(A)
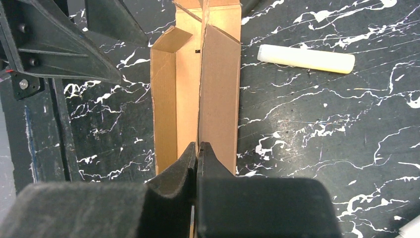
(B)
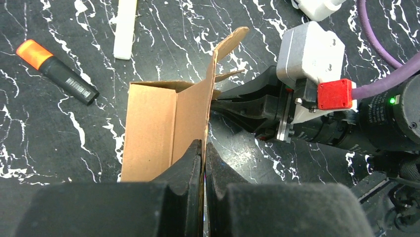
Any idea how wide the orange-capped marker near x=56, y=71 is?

The orange-capped marker near x=56, y=71: about 2.7 centimetres.

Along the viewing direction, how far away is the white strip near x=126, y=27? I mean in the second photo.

30.1 centimetres from the camera.

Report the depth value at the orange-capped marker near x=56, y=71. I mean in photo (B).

I'd say 27.4 centimetres.

